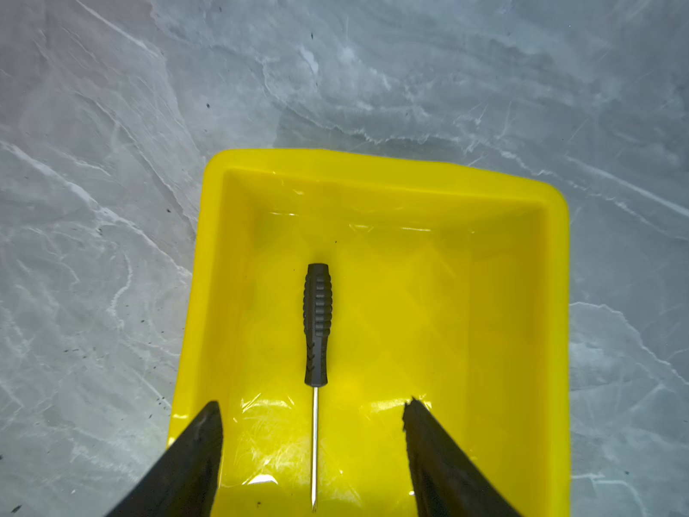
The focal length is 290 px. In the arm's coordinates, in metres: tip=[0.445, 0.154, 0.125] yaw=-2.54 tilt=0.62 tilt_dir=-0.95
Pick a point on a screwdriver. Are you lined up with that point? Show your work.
Screwdriver: at (316, 322)
Going straight down, the gripper lands at: (319, 364)
Error right in the picture ~ -0.002 m
Error up in the picture ~ 0.025 m
Picture right, in the arm's axes = (cos(yaw), sin(yaw)) = (cos(-2.54), sin(-2.54)) = (-0.824, -0.566)
Picture up, in the arm's axes = (-sin(yaw), cos(yaw)) = (0.566, -0.824)
Move = error right * picture right + error up * picture up = -0.002 * (-0.824, -0.566) + 0.025 * (0.566, -0.824) = (0.016, -0.019) m
New position = tip + move = (0.445, 0.154) + (0.016, -0.019) = (0.461, 0.135) m
Length of the move = sqrt(0.016**2 + (-0.019)**2) = 0.025 m
Lined up (within 0.02 m)? 0.025 >= 0.02, so no
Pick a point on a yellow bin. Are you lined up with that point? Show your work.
Yellow bin: at (491, 188)
Going straight down, the gripper lands at: (319, 364)
Error right in the picture ~ 0.084 m
Error up in the picture ~ 0.089 m
Picture right, in the arm's axes = (cos(yaw), sin(yaw)) = (cos(-2.54), sin(-2.54)) = (-0.824, -0.566)
Picture up, in the arm's axes = (-sin(yaw), cos(yaw)) = (0.566, -0.824)
Move = error right * picture right + error up * picture up = 0.084 * (-0.824, -0.566) + 0.089 * (0.566, -0.824) = (-0.019, -0.121) m
New position = tip + move = (0.445, 0.154) + (-0.019, -0.121) = (0.426, 0.033) m
Length of the move = sqrt((-0.019)**2 + (-0.121)**2) = 0.122 m
Lined up (within 0.02 m)? 0.122 >= 0.02, so no
